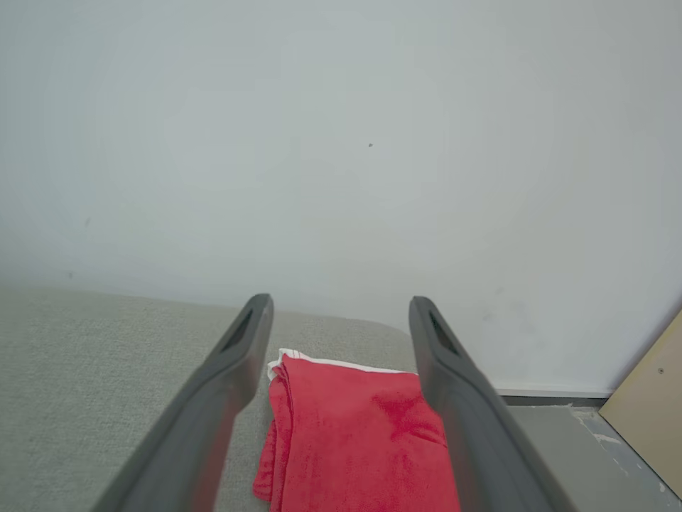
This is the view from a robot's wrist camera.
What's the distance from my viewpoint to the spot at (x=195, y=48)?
41.9 centimeters.

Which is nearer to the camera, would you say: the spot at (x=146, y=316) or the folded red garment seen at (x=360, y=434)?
The folded red garment seen at (x=360, y=434).

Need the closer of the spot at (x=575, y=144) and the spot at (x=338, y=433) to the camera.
The spot at (x=338, y=433).

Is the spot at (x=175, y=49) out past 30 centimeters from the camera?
Yes.

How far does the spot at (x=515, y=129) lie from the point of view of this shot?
54.1 centimeters.

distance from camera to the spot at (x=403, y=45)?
45.7 centimeters.

